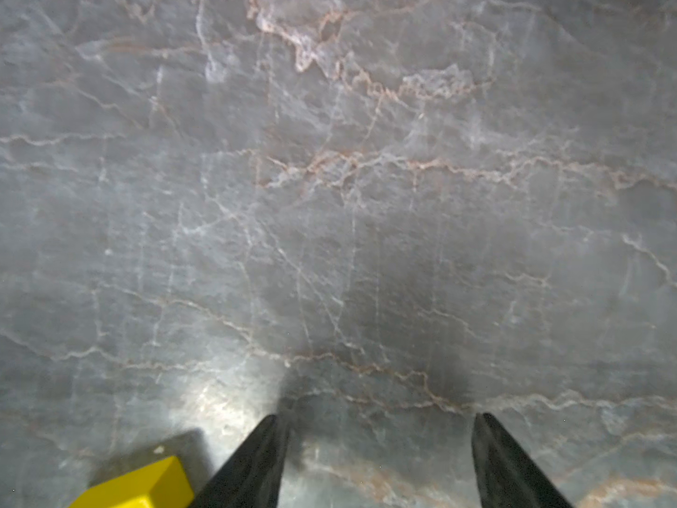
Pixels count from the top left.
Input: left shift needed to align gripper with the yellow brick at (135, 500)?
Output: yep
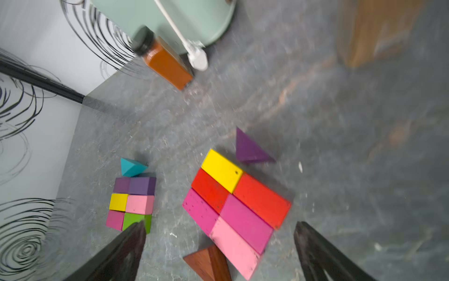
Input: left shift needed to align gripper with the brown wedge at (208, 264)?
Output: yep
